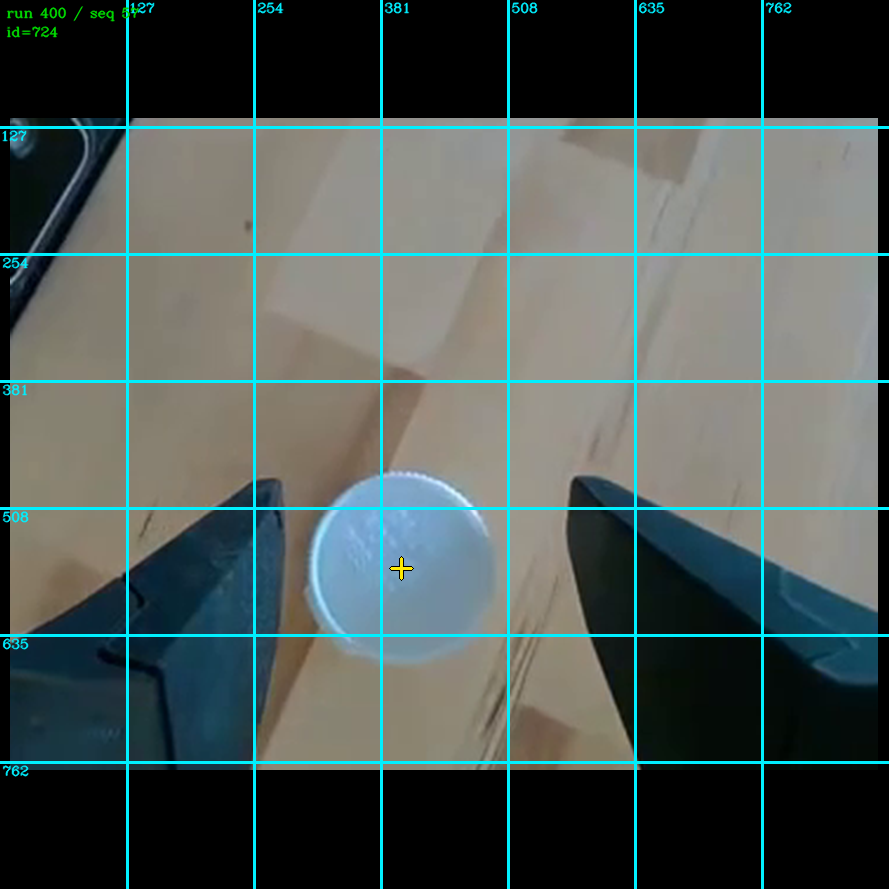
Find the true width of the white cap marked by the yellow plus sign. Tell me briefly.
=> 1.0 inches or so.
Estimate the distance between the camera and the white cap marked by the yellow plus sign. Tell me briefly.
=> Depth: 4.2 inches.
